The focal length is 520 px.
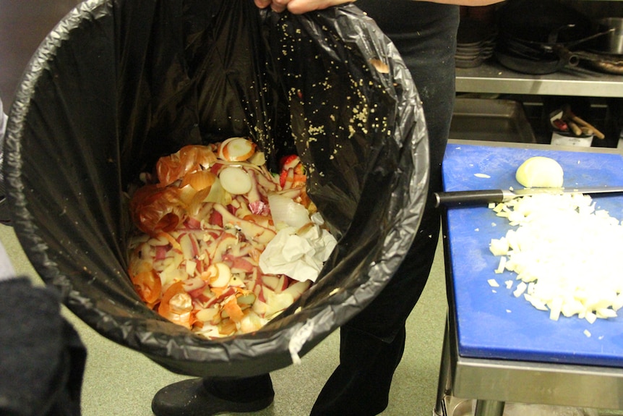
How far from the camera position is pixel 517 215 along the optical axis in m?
0.70

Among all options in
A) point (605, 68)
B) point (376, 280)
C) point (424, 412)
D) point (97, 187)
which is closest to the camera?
point (376, 280)

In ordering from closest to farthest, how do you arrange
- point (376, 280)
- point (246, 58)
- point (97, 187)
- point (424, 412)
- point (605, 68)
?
1. point (376, 280)
2. point (97, 187)
3. point (246, 58)
4. point (424, 412)
5. point (605, 68)

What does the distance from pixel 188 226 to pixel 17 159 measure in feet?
1.12

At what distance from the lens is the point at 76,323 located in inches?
51.6

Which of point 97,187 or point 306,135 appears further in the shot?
point 306,135

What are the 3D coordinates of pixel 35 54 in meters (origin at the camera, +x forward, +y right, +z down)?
(0.53, -0.28, -0.16)

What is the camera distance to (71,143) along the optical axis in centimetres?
60

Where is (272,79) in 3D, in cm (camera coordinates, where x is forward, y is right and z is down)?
(79, -6, -19)

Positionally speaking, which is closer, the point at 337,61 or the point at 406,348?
the point at 337,61

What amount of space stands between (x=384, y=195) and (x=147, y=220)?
1.20 feet

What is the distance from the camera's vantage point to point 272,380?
3.98ft

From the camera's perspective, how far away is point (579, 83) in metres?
1.38

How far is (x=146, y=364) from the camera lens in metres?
1.24

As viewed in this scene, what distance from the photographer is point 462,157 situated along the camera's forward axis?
84 centimetres

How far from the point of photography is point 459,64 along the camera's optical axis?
1.43 meters

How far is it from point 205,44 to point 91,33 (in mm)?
189

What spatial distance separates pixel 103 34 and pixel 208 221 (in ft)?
1.04

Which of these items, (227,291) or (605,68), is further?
(605,68)

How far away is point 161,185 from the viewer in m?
0.80

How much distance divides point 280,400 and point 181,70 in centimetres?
76

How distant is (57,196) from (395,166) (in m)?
0.36

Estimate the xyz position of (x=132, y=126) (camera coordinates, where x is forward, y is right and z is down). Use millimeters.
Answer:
(749, -258, -118)
